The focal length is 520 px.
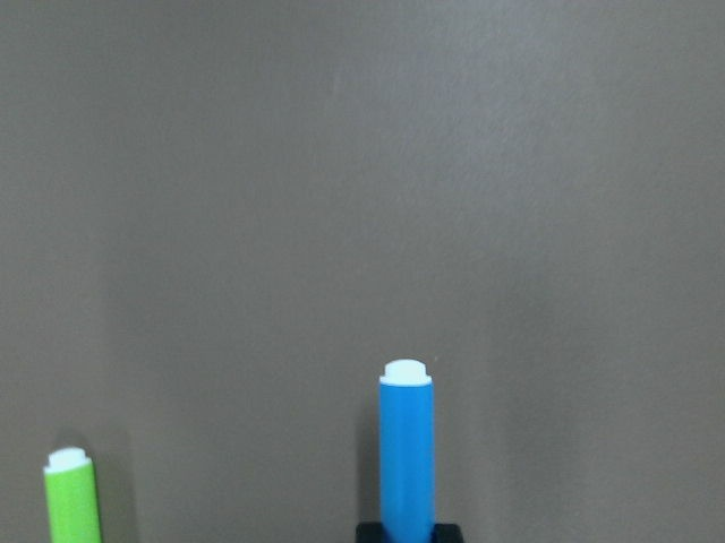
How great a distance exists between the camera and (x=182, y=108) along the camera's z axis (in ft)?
0.694

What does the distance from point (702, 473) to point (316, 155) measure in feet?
0.602

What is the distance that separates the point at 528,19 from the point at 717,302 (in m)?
0.130

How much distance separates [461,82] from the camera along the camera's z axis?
20.6 cm

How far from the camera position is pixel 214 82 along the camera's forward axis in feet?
0.696

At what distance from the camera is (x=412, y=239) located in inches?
7.88

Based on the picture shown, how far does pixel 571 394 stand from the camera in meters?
0.191

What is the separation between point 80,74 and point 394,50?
0.130 metres

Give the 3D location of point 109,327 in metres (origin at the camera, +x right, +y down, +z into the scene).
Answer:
(-0.099, 0.023, 0.204)

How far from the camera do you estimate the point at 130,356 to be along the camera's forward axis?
0.661 feet

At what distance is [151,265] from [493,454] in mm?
148

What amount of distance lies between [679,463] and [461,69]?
6.58 inches

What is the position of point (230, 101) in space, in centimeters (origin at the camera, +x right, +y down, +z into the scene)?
(-5.3, -6.8, 21.1)

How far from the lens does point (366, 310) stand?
0.198m

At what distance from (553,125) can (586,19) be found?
0.045m

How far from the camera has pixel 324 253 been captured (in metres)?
0.202

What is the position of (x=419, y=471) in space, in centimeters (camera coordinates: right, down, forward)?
(1.7, 6.0, 15.6)

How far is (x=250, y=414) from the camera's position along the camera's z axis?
0.644 feet
